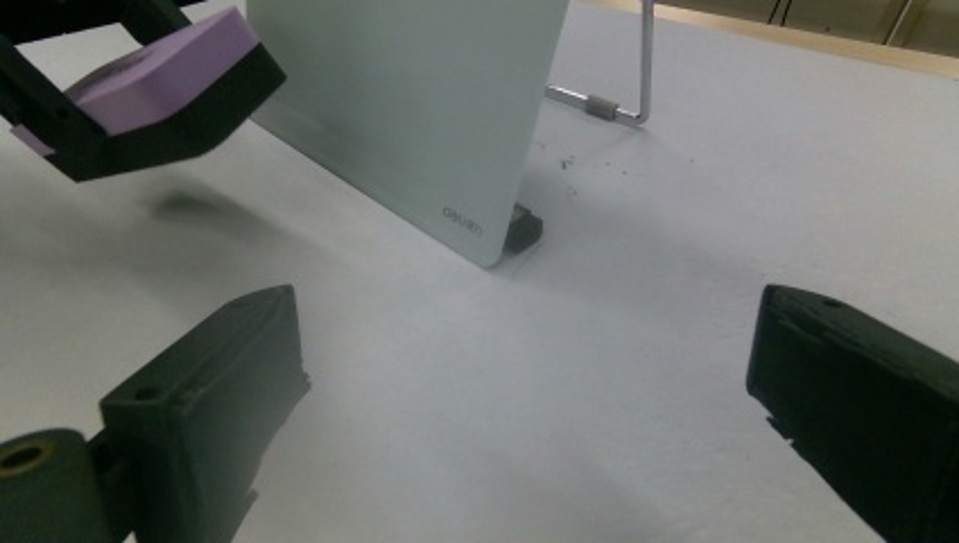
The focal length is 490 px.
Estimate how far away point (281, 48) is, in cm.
26.4
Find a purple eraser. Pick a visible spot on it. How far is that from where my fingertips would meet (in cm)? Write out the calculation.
Where the fingertips would meet: at (517, 299), depth ≈ 11.2 cm
Purple eraser: at (139, 89), depth ≈ 14.9 cm
Ahead = object depth − fingertip depth = 14.9 − 11.2 = 3.7 cm
Right of the fingertips ≈ -11.2 cm
Down from the fingertips ≈ -6.2 cm
Total distance = √(ahead² + right² + down²) = √(3.7² + (-11.2)² + (-6.2)²) = 13.3 cm
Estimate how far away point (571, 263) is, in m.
0.20
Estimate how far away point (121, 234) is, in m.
0.22
